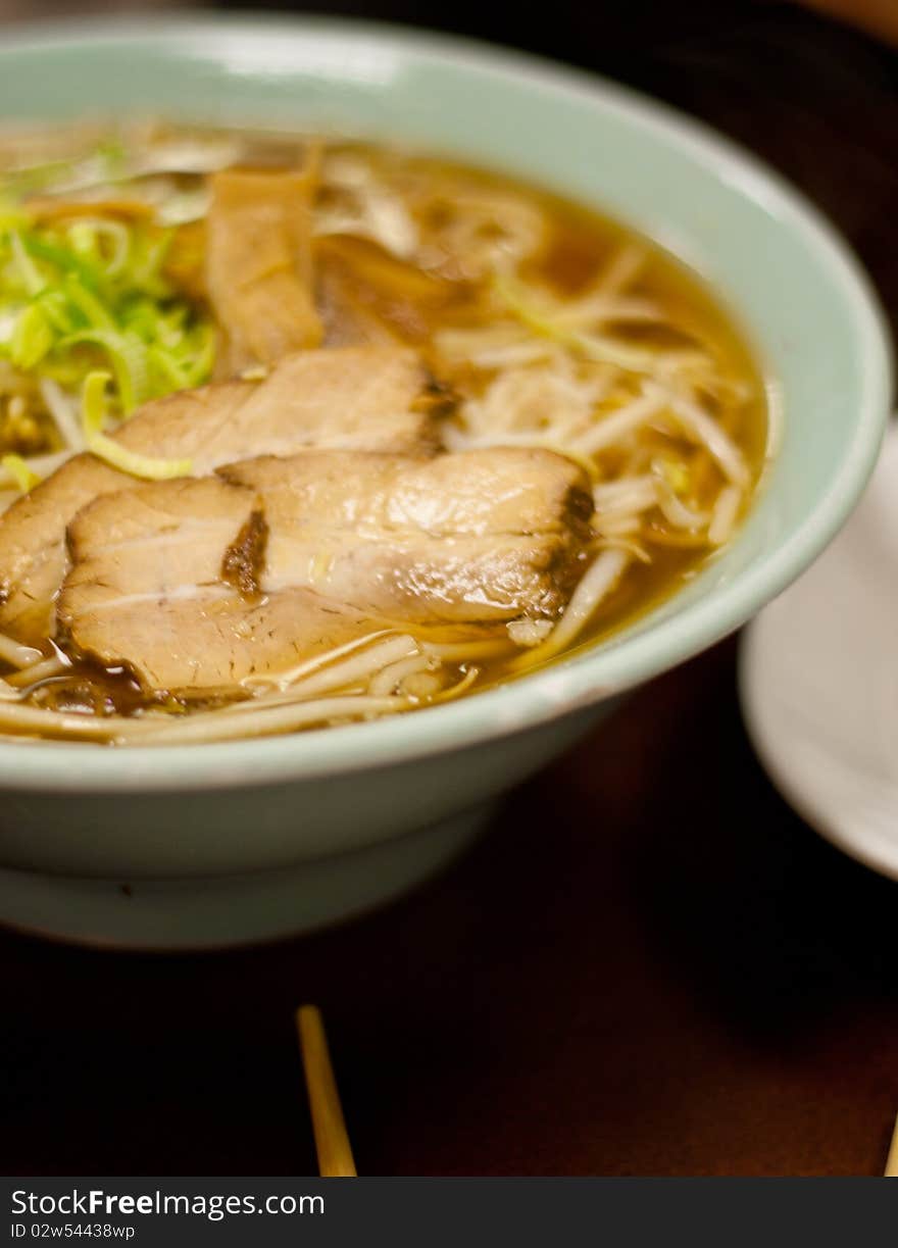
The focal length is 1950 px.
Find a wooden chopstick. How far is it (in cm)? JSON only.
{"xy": [323, 1097], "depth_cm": 27.5}
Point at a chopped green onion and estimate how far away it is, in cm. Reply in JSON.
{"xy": [115, 447], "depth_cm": 30.3}
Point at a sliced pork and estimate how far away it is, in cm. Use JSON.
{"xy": [314, 558], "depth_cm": 28.9}
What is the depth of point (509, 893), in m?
0.310
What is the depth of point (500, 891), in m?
0.311
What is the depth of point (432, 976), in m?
0.296
